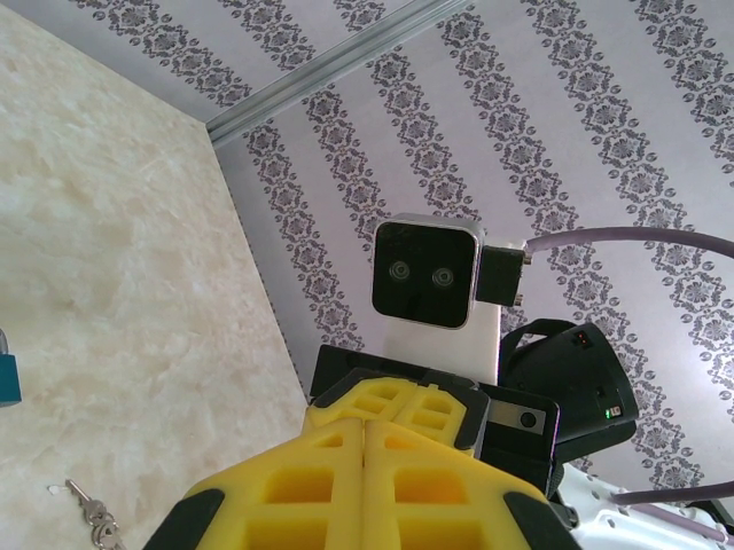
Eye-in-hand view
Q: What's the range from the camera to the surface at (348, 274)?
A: 31.5 inches.
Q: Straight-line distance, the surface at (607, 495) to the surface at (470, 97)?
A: 24.6 inches.
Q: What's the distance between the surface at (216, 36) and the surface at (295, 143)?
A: 8.9 inches.
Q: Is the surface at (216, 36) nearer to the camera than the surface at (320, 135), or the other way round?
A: The surface at (216, 36).
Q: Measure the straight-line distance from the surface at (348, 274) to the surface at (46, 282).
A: 19.1 inches.
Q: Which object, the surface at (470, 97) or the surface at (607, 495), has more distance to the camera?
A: The surface at (470, 97).
